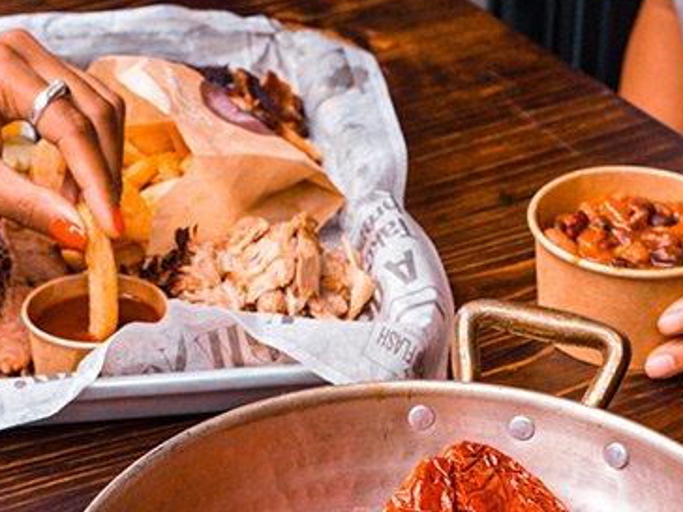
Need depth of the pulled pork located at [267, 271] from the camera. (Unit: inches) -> 34.7 inches
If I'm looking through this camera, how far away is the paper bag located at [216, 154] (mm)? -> 938 millimeters
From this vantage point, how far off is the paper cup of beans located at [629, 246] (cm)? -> 83.3 centimeters
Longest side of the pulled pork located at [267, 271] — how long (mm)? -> 112 millimeters
